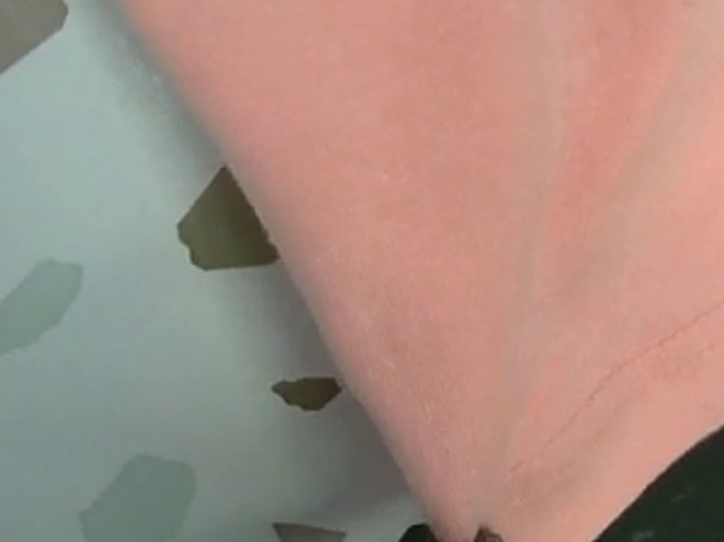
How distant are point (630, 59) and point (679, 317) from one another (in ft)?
0.143

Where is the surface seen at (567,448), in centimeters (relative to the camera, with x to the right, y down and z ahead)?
(3.3, 2.8, 14.7)

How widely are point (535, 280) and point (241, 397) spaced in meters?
0.046

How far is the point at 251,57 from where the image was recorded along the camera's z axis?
117mm

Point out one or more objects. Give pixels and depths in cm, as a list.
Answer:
- pink cloth (637, 139): 13.8 cm

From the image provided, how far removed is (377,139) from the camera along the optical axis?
0.407 ft

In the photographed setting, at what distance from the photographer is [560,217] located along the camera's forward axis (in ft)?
0.447

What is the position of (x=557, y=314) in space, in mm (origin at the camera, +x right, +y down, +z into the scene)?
(30, 7, 141)

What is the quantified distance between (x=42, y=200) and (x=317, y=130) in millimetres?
34

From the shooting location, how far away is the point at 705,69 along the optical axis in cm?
13.8

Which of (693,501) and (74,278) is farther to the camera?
(693,501)

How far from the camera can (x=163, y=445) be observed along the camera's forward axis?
14.1 centimetres

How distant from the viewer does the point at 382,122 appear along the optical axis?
12.4cm

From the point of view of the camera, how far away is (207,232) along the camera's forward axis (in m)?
0.132

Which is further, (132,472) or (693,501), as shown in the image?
(693,501)

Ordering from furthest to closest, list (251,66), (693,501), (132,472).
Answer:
(693,501)
(132,472)
(251,66)

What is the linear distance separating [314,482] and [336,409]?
0.044 feet

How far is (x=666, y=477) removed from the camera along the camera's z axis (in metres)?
0.178
